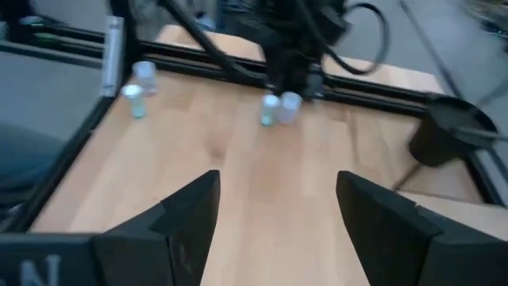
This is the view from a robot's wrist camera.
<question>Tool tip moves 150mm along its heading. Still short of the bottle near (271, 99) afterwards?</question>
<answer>yes</answer>
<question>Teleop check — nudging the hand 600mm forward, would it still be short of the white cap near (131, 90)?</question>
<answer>no</answer>
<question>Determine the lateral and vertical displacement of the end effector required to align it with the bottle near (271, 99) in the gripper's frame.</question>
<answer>right 21mm, down 38mm</answer>
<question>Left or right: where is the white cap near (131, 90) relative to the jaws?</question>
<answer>left</answer>
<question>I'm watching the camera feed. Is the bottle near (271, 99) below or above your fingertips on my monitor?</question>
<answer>above</answer>
